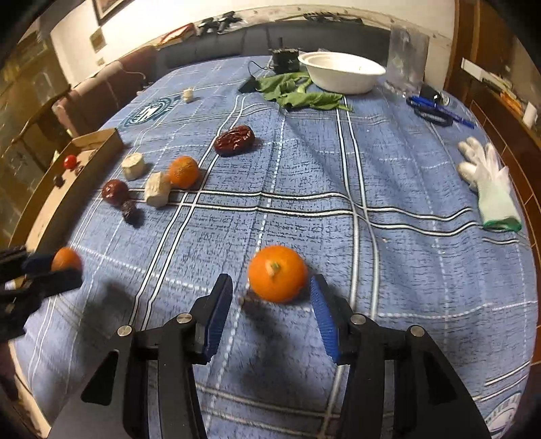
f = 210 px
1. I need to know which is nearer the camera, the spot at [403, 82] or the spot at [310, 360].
spot at [310, 360]
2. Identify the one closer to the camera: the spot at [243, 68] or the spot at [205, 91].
spot at [205, 91]
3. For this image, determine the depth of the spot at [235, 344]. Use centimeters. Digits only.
11.3
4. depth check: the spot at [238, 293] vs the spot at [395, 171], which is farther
spot at [395, 171]
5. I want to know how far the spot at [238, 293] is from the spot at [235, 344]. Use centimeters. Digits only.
3.4
